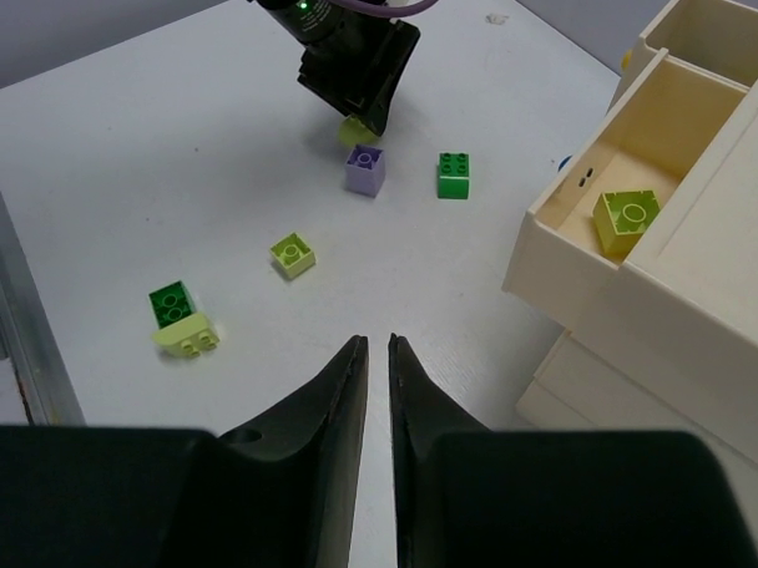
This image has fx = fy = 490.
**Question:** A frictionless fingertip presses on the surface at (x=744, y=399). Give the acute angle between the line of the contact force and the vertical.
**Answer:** 90°.

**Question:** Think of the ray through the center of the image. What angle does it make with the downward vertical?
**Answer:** 29°.

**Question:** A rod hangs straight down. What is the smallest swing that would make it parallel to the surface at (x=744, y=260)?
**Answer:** 89°.

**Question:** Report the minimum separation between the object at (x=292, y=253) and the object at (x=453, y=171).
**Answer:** 5.8 inches.

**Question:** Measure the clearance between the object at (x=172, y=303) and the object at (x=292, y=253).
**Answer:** 3.3 inches.

